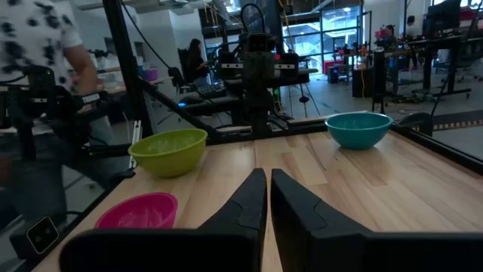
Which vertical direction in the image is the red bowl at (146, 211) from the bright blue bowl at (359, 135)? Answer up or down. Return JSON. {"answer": "down"}
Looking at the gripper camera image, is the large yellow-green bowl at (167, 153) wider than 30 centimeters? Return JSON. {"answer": false}
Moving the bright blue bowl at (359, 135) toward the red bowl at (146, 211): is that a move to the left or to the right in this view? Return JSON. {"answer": "left"}
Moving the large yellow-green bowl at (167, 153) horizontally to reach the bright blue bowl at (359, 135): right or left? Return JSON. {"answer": "right"}
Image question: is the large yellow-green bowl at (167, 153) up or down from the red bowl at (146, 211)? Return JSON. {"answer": "up"}
